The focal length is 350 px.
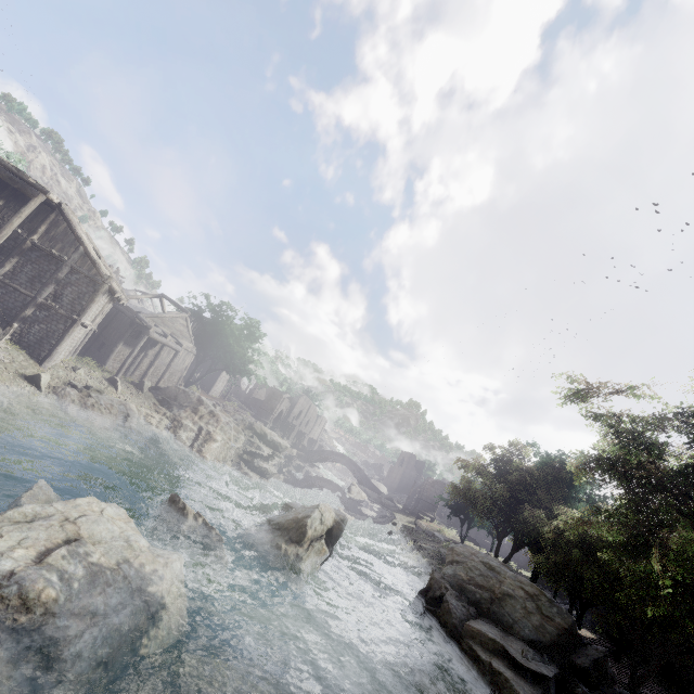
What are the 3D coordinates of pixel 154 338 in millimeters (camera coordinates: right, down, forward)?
(-17499, -739, 31547)

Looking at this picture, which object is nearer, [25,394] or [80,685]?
[80,685]

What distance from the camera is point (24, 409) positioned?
16984mm

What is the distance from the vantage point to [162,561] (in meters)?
9.98

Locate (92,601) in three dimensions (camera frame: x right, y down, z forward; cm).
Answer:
(-551, 551, 752)

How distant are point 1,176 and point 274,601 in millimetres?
26865

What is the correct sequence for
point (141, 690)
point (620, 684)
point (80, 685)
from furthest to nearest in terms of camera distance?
point (620, 684) > point (141, 690) > point (80, 685)

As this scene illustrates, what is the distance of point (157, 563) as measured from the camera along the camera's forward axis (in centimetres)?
977

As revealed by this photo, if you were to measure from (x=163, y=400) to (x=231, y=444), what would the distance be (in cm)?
800

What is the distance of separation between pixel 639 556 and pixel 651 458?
4318mm

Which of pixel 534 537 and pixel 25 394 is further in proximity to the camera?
pixel 534 537

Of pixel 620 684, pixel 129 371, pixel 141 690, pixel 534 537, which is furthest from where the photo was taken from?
pixel 129 371

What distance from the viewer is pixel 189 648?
9141mm

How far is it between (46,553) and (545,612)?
65.7ft

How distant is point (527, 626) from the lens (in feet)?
53.0

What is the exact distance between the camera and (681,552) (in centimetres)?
785

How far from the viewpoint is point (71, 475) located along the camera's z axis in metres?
14.6

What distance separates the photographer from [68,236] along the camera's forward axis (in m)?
22.9

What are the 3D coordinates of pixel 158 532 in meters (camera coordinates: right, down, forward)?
(-7.02, 6.94, 12.95)

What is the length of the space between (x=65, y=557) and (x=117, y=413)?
1707 centimetres

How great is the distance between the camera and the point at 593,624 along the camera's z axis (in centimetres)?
3394

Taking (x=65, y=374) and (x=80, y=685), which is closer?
(x=80, y=685)

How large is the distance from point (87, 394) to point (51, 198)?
12308 millimetres
